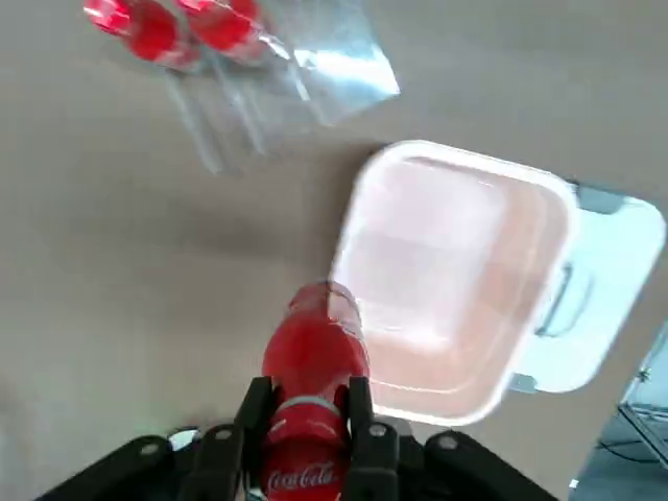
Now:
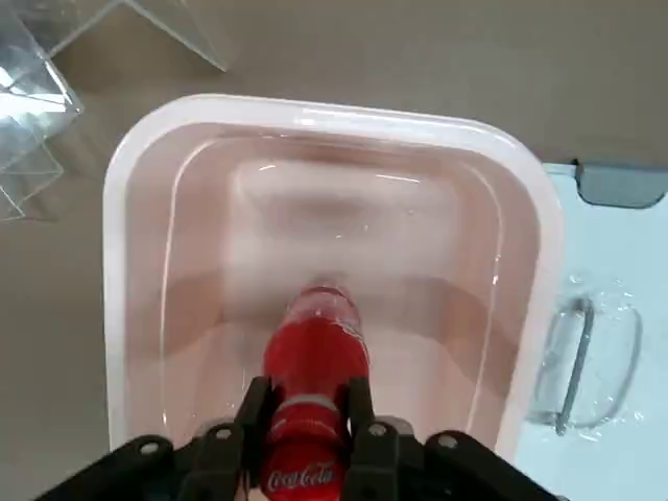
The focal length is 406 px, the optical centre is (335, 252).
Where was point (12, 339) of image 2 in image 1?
[195, 257]
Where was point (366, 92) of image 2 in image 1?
[465, 125]
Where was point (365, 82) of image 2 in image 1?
[465, 119]
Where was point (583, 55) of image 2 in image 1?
[592, 121]
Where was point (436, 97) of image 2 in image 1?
[505, 134]
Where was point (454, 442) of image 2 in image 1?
on the gripper
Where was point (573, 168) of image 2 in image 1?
[575, 186]
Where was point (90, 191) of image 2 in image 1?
[272, 163]
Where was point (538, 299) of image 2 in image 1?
[559, 258]
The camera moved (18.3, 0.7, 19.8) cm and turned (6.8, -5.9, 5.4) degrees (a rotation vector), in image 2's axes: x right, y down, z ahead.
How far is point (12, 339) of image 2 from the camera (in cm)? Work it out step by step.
Same point in image 1: (195, 257)
Lens distortion: small
With the camera's turn undone = (195, 257) rotated by (-6.8, 5.9, -5.4) degrees = (242, 316)
Parallax in x = 242 - 12 = 230 px
Pixels from centre = 242 - 335 = -93 px
Depth = (focal length * move right - pixels from centre * move ahead) / parallax = (406 * 18.3 - (-93) * 19.8) / 230 = (7429.8 - (-1841.4)) / 230 = 9271.2 / 230 = 40.3 cm
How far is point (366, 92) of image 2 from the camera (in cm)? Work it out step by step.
Same point in image 1: (465, 125)
Lens distortion: small
With the camera's turn undone = (465, 125) rotated by (-6.8, 5.9, -5.4) degrees = (497, 159)
Parallax in x = 497 - 366 = 131 px
Pixels from centre = 497 - 335 = 162 px
Depth = (focal length * move right - pixels from centre * move ahead) / parallax = (406 * 18.3 - 162 * 19.8) / 131 = (7429.8 - 3207.6) / 131 = 4222.2 / 131 = 32.2 cm
